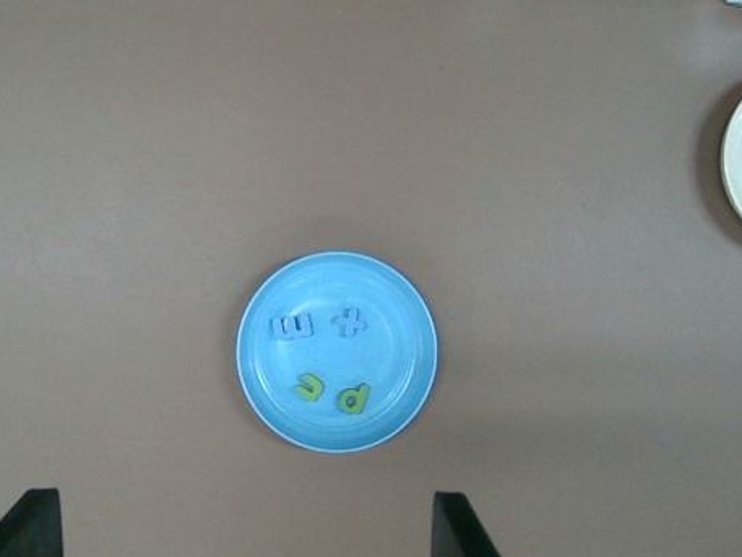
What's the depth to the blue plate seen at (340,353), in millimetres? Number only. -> 646
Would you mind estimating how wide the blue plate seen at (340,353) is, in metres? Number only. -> 0.201
